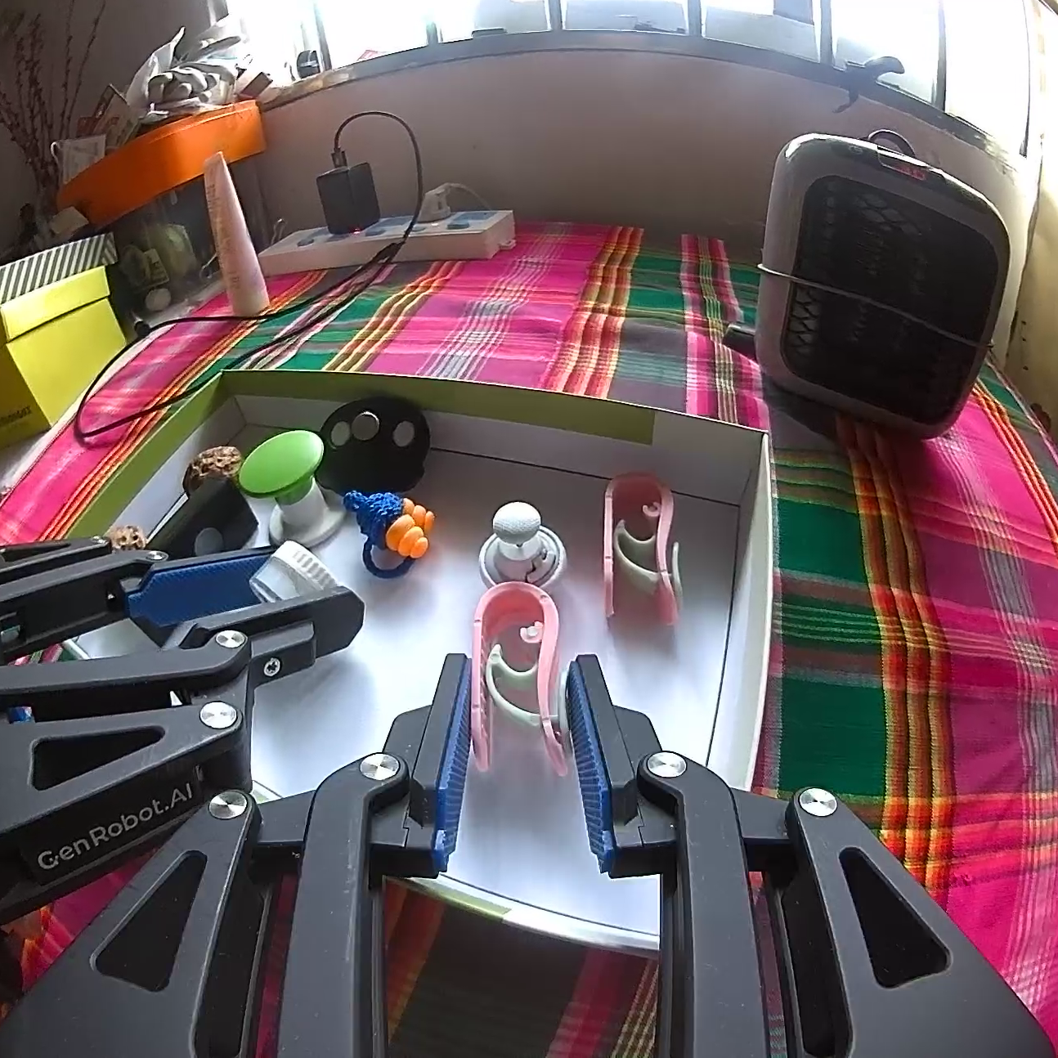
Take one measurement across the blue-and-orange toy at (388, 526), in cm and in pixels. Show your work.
True size ≈ 2.8 cm
Opposite edges: (387, 578), (389, 492)
Size in the image = √((389 − 387)² + (578 − 492)²) = 86 px
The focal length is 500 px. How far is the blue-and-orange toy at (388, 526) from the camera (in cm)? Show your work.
Depth = focal length × true size ÷ size in the image = 500 × 2.8 ÷ 86 = 16.3 cm
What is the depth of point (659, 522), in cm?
14.5
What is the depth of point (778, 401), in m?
0.210
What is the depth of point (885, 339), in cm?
16.0
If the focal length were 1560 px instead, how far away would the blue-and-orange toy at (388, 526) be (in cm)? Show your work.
Depth = focal length × true size ÷ size in the image = 1560 × 2.8 ÷ 86 = 50.8 cm
